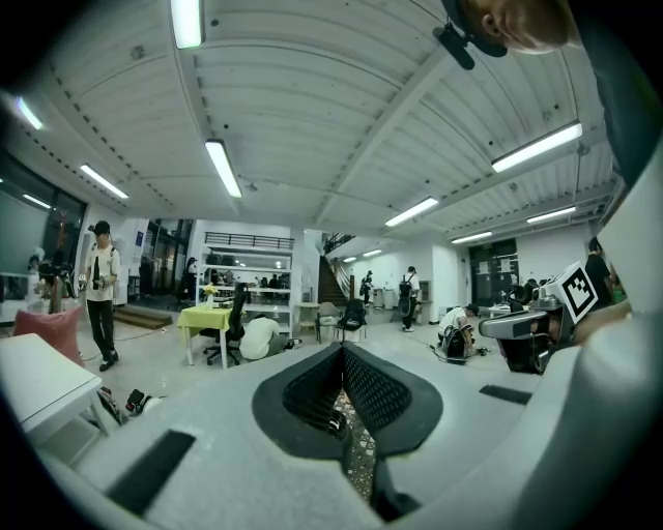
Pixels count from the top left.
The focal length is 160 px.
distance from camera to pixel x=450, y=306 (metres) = 3.9
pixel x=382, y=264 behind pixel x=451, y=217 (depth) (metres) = 2.5
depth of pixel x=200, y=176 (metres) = 1.9
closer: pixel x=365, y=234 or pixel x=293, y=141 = pixel x=293, y=141
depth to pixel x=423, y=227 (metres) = 4.1
